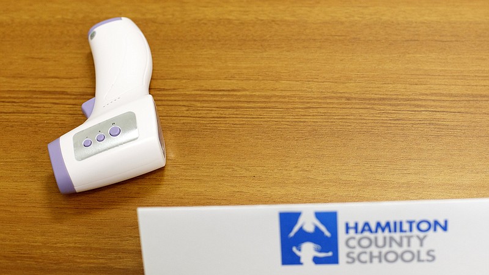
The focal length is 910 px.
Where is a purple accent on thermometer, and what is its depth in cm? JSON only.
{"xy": [60, 168], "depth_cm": 79.0}
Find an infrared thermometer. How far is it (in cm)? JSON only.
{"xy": [112, 115], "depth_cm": 81.5}
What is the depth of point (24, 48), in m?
0.946
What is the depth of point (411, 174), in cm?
80.3
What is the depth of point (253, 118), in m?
0.860
